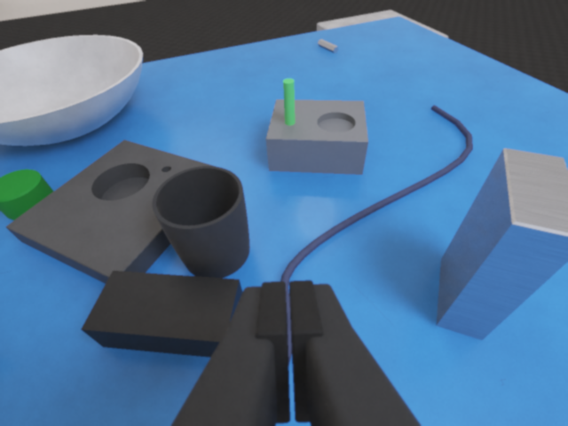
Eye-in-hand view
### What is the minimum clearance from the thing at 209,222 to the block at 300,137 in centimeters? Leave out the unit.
6.3

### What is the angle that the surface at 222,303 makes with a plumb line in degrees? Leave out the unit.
90

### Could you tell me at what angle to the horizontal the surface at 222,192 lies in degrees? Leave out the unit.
88

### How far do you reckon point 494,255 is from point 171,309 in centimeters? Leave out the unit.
14.6

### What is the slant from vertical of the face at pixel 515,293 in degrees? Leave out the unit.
0

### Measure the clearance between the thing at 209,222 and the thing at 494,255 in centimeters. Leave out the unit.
11.3

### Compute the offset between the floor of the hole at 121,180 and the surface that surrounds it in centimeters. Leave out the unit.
1.5

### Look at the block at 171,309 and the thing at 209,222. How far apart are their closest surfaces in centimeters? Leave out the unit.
1.0

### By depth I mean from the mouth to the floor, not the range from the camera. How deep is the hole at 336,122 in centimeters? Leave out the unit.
0.6

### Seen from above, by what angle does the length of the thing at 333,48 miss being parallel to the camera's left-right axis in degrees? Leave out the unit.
57

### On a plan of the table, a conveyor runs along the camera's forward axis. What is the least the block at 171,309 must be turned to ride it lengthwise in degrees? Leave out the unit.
82

